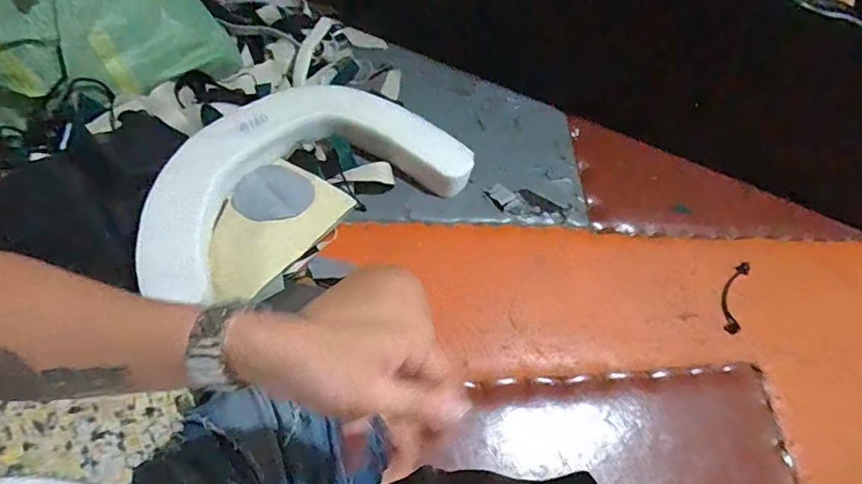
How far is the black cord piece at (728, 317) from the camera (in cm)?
92.8
